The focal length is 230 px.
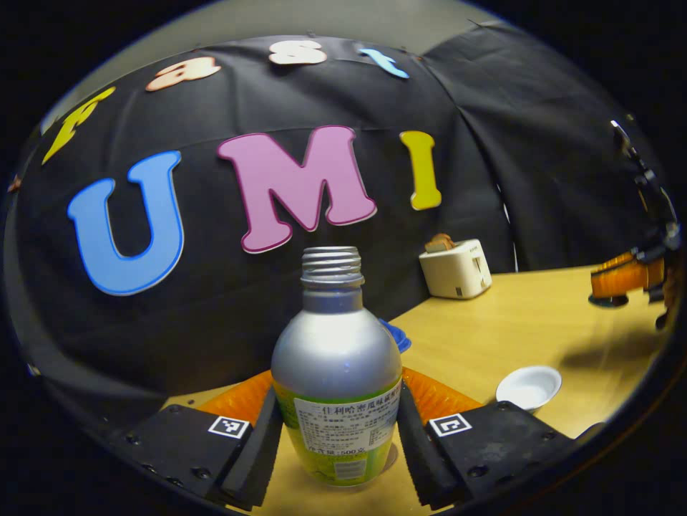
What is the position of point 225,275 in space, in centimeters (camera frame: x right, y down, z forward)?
(-25.5, 4.2, 44.4)

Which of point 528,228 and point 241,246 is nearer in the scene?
point 241,246

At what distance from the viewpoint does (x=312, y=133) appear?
502 millimetres

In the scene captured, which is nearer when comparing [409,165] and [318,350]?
[318,350]

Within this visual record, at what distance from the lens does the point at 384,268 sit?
660mm

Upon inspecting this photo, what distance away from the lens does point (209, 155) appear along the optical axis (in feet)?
1.310

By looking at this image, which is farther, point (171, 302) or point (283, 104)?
point (283, 104)

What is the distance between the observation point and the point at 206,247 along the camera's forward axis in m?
0.419

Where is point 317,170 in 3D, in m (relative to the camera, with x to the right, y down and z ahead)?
(-0.062, -0.239, 0.515)

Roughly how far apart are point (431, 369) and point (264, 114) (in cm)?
74.2

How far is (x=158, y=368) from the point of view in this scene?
1.174 feet

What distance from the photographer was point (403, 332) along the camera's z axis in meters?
0.515

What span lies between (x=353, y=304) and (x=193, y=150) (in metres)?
0.537

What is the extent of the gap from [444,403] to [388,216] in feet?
2.013

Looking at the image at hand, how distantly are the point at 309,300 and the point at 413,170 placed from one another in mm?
727

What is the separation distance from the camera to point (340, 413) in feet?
0.248

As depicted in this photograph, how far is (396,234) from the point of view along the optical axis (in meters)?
0.671

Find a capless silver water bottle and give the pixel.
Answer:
(335, 344)
